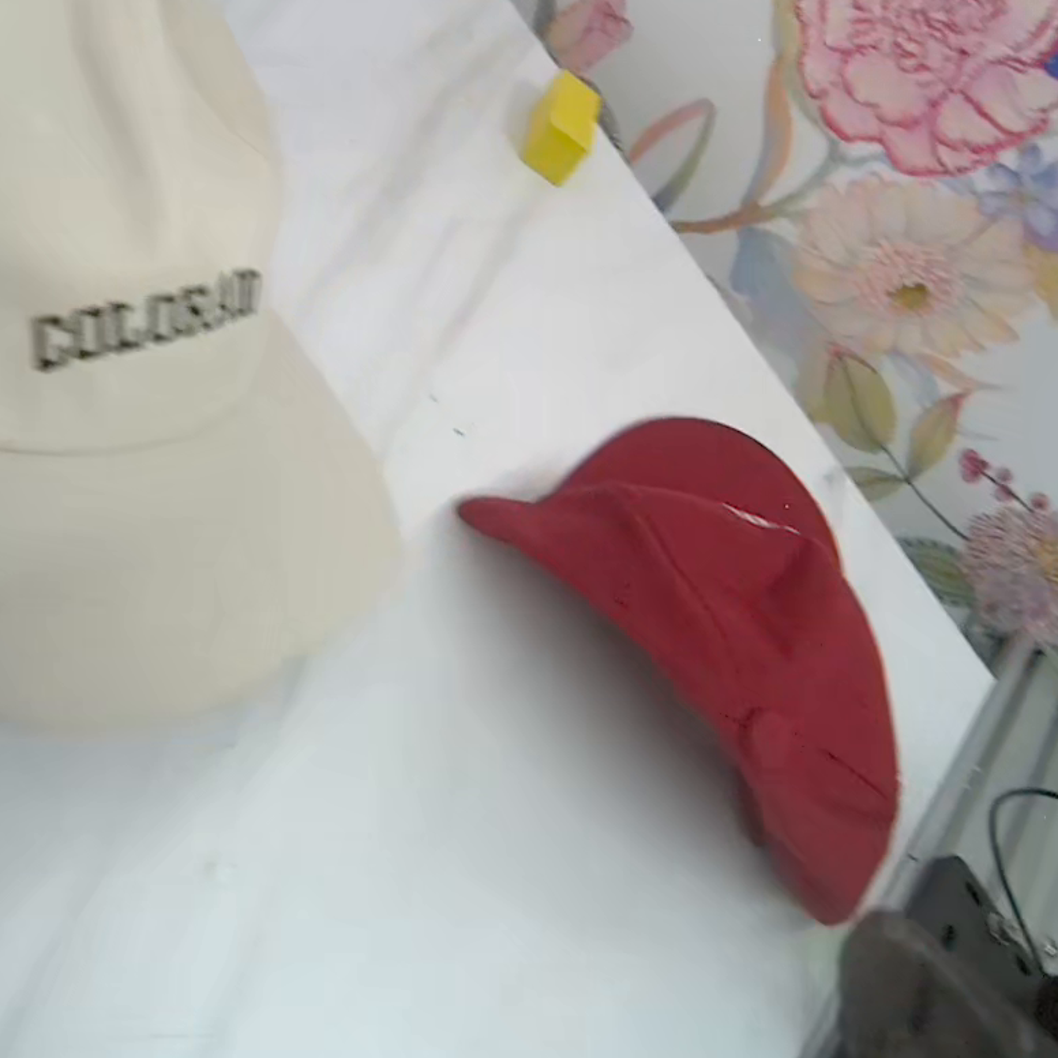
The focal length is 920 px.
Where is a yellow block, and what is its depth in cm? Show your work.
Pixel: (570, 111)
Opposite edges: (531, 168), (591, 89)
Apparent size = √((591 − 531)² + (168 − 89)²) = 99 px
Real size ≈ 6.0 cm
Depth = focal length × real size / apparent size = 920 × 6.0 / 99 = 55.8 cm
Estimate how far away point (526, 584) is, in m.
0.388
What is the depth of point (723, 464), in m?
0.449
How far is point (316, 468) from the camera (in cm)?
31.8
